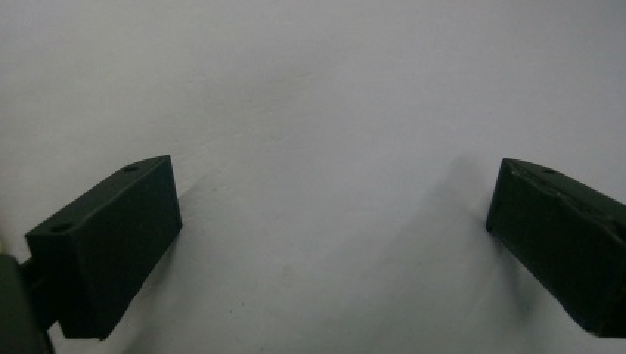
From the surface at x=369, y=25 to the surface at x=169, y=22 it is eight centimetres.
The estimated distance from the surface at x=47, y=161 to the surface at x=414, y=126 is twelve centimetres.
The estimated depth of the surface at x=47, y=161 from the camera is ten centimetres.
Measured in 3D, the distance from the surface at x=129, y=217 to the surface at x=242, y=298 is four centimetres.
